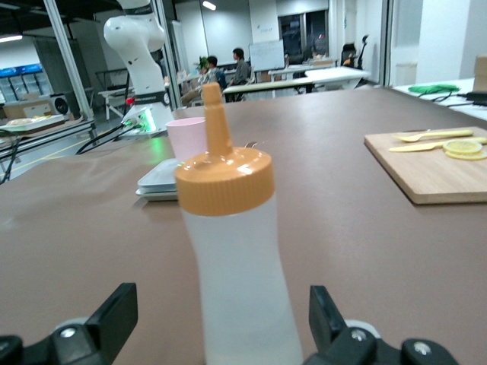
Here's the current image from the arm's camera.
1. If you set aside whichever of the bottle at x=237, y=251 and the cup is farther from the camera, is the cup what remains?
no
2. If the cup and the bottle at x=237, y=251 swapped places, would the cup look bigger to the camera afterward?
yes
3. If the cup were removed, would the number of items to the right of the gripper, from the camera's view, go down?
no
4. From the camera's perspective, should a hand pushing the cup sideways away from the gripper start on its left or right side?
right
